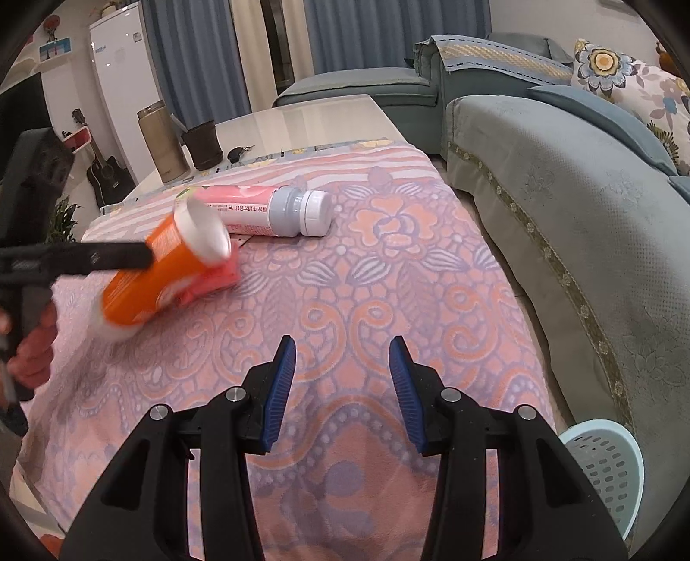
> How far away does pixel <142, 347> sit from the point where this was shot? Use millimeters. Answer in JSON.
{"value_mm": 176}
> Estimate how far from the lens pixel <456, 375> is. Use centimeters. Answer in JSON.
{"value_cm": 13.5}
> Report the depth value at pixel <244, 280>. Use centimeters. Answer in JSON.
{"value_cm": 21.4}
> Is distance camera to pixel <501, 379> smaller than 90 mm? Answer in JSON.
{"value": false}
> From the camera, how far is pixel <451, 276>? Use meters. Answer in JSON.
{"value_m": 0.184}
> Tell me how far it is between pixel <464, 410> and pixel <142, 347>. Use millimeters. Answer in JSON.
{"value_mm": 237}
